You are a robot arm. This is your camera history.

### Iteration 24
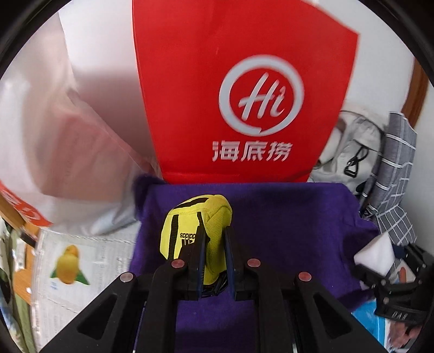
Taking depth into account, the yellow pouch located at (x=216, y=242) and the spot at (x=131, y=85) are 254mm apart.
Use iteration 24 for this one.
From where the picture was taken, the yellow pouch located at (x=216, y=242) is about 106mm away.
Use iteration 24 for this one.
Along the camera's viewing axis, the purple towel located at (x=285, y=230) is 221mm out.

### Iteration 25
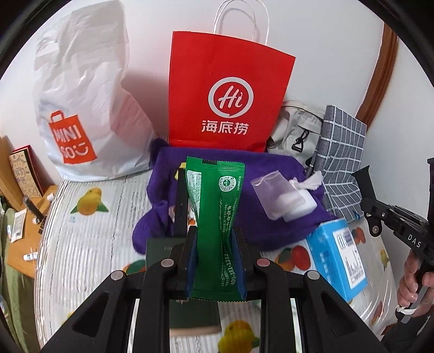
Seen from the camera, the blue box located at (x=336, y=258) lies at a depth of 208mm.

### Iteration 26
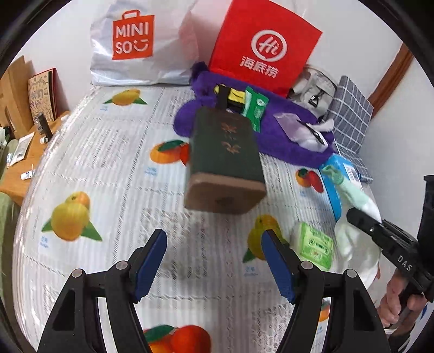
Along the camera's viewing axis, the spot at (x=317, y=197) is 277mm out.
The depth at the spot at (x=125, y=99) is 256mm.

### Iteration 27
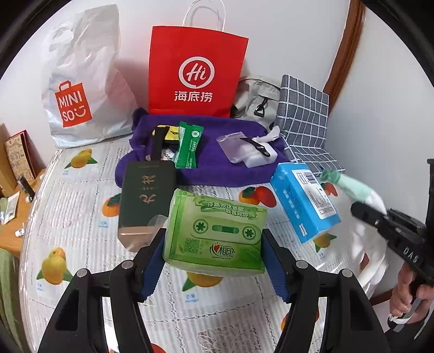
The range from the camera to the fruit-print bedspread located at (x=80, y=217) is 214mm.
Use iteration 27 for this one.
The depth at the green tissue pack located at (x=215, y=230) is 107mm.

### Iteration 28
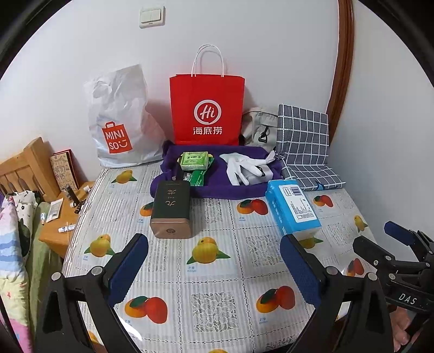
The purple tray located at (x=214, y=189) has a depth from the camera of 423mm.
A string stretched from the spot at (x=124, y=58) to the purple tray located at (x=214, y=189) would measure 575mm.

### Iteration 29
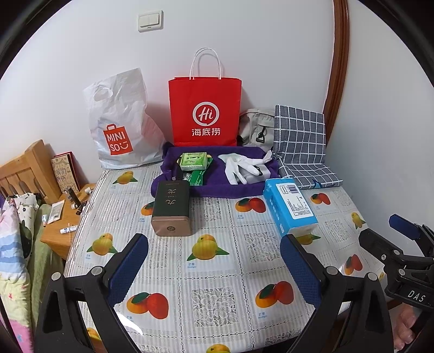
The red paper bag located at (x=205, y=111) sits 498mm from the camera.
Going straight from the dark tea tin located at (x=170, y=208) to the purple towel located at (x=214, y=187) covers 137mm.
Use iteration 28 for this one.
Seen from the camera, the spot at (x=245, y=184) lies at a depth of 436mm.
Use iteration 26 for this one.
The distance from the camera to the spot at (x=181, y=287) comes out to 147mm.
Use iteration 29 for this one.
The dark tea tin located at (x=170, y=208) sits 341mm from the camera.
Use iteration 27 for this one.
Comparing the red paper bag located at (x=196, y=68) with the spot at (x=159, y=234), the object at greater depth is the red paper bag located at (x=196, y=68).
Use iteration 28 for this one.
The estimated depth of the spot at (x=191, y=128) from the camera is 523mm.
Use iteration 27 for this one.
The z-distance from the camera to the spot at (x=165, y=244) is 98mm.
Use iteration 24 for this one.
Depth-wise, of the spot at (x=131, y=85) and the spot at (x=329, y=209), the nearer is the spot at (x=131, y=85).
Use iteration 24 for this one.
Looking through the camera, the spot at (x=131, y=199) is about 202mm away.
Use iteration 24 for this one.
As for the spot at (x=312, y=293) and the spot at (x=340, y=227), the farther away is the spot at (x=340, y=227).
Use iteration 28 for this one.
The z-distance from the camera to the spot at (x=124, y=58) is 400mm.
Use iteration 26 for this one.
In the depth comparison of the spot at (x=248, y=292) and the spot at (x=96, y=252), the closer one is the spot at (x=96, y=252).
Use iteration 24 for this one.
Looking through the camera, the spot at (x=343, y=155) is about 223mm away.
